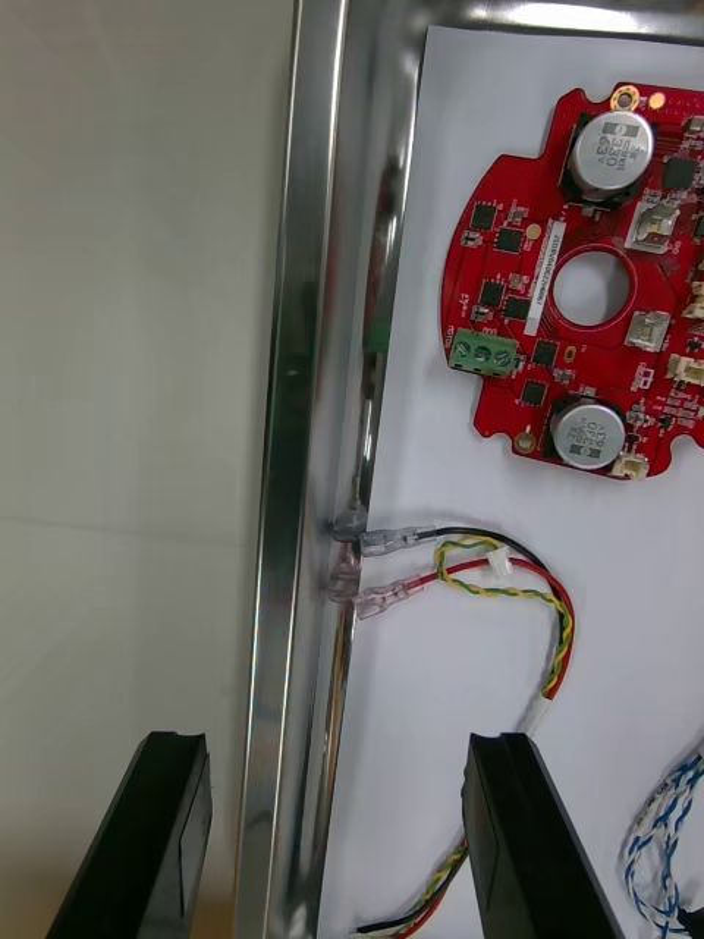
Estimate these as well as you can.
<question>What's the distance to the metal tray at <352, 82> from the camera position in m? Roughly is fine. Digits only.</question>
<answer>0.12</answer>
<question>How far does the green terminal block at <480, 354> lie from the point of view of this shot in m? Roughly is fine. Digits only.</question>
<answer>0.15</answer>
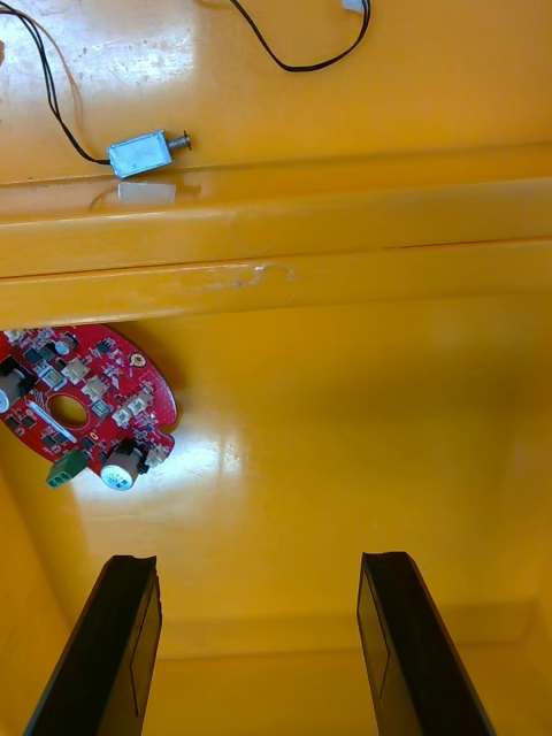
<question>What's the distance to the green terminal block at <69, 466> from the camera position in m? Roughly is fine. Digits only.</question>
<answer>0.21</answer>
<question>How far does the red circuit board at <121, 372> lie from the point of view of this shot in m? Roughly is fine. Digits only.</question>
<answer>0.19</answer>
